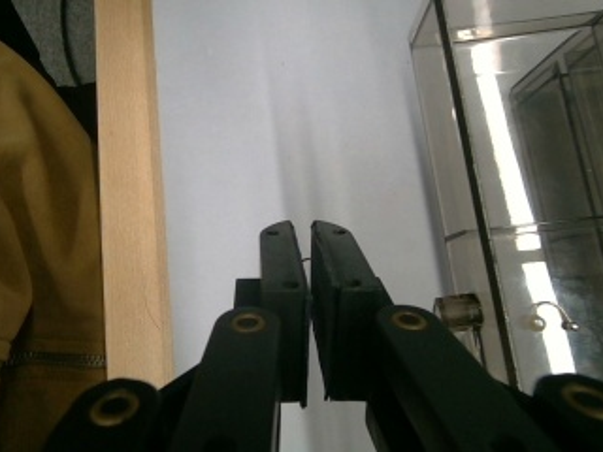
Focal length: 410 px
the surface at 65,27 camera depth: 810 mm.
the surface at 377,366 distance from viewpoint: 74 mm.
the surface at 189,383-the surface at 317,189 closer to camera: The surface at 189,383.
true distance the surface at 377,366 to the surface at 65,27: 996 mm.
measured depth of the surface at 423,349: 63 mm.
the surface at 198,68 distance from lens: 216 mm.
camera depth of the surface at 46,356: 205 mm.
